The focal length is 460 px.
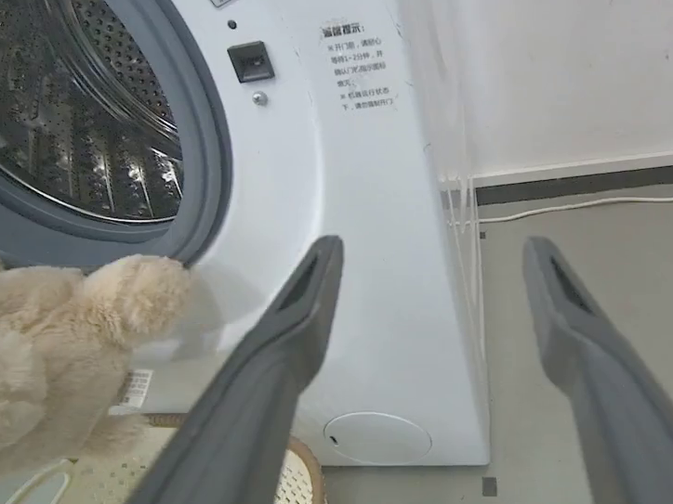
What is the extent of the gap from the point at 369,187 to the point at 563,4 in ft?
1.908

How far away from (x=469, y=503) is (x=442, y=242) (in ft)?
1.161

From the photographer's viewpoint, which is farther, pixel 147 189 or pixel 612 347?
pixel 147 189

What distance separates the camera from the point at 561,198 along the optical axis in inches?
32.79

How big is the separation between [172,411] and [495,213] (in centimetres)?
65.3

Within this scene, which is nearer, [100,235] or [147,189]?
[100,235]

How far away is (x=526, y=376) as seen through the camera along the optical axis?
0.589 meters

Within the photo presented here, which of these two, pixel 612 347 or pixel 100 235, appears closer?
pixel 612 347

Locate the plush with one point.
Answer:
[4, 357]

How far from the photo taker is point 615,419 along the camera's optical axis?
6.5cm

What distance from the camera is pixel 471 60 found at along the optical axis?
72.2cm

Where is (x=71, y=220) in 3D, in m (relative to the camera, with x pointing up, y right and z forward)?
(0.033, -0.265, 0.508)

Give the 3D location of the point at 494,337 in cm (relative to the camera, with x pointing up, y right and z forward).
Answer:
(-12.7, 23.0, 65.4)

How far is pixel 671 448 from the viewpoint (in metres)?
0.058

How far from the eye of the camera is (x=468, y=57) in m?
0.714

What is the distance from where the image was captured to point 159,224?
49.3 centimetres

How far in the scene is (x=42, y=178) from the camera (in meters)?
0.527

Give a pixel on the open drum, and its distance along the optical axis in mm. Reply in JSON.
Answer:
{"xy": [33, 69], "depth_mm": 525}

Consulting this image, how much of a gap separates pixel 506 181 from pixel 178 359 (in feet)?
2.155
